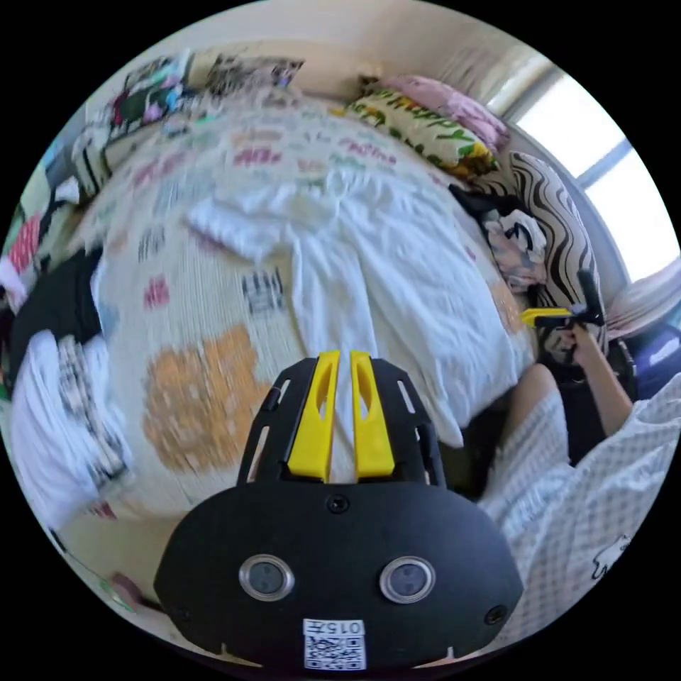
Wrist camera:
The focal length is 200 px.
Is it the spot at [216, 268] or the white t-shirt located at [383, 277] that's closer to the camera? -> spot at [216, 268]
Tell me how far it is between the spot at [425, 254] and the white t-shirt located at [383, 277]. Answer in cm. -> 19
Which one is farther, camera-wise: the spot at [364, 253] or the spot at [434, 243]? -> spot at [434, 243]
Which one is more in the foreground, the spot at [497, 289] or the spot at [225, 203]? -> spot at [225, 203]
